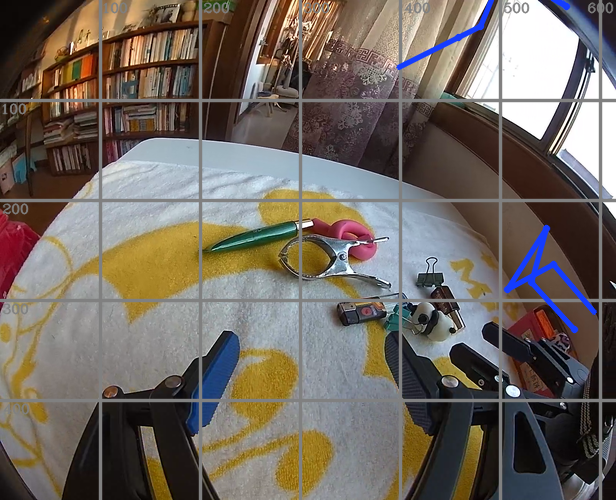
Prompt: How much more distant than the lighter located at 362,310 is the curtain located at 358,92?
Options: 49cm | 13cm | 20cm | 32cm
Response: 32cm

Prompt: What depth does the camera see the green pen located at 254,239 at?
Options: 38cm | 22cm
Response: 22cm

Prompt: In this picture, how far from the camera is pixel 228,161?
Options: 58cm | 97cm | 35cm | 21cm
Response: 35cm

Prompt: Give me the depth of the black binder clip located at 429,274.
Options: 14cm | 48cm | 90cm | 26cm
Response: 26cm

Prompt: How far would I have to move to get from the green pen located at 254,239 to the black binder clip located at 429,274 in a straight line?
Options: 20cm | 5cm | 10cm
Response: 20cm

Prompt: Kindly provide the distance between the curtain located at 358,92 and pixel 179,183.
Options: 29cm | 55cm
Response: 55cm

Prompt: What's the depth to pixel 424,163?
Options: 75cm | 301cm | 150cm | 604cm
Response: 75cm

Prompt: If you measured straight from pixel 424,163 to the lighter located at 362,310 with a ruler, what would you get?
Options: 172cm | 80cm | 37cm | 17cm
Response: 80cm

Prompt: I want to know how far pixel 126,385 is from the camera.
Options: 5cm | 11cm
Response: 11cm

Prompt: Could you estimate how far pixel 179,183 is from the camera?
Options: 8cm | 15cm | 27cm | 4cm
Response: 27cm

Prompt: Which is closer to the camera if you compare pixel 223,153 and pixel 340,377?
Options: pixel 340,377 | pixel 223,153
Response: pixel 340,377

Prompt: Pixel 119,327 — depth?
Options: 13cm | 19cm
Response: 13cm

